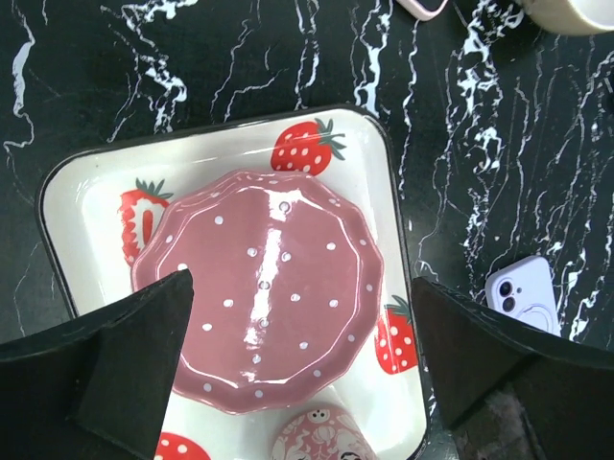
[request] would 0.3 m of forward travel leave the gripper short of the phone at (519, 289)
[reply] No
